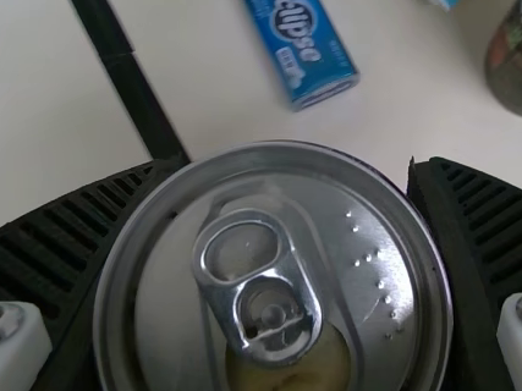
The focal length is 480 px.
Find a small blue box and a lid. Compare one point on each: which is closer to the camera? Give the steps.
Small blue box: at (316, 69), depth ≈ 25.4 cm
Lid: at (273, 301), depth ≈ 7.4 cm
Comparison: 7.4 < 25.4
Closer: lid
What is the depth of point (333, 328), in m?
0.076
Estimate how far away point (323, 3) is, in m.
0.284
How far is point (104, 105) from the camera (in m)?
0.267
